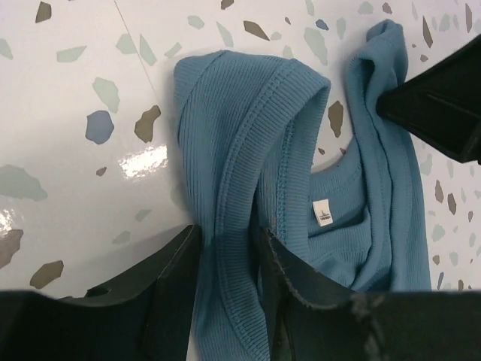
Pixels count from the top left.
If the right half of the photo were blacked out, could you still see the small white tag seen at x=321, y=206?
No.
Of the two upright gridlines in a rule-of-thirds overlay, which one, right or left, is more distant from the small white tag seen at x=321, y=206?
Left.
